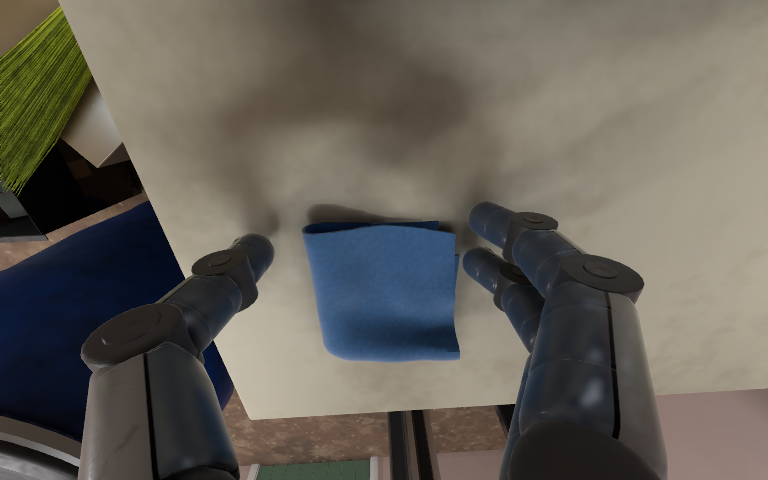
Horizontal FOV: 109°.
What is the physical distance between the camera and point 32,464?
352mm

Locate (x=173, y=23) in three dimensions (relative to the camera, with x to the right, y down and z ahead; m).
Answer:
(-0.075, -0.077, 0.098)

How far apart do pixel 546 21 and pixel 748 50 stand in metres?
0.09

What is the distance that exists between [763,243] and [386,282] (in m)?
0.21

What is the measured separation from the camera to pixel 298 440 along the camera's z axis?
184.4 cm

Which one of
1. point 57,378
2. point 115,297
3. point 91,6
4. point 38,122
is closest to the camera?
point 91,6

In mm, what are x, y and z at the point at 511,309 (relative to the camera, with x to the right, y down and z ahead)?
(47, 25, 101)

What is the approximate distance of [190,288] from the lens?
0.282 feet

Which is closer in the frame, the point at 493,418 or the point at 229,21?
the point at 229,21

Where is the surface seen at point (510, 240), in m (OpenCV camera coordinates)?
(0.047, 0.000, 0.102)

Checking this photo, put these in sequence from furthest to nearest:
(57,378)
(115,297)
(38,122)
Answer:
(38,122) > (115,297) > (57,378)

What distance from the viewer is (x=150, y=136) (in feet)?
0.38

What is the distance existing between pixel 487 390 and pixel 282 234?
0.18 metres

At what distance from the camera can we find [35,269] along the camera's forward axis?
491 mm

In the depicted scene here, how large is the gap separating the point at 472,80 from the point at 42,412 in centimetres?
65.9

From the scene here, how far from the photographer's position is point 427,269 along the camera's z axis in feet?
0.47

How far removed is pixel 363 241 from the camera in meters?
0.13

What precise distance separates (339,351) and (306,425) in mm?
2026

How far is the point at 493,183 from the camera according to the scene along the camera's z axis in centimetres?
13.1

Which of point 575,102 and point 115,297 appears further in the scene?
point 115,297

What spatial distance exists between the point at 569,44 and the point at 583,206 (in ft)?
0.24

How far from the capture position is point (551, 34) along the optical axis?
104 millimetres

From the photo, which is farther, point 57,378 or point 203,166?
point 57,378
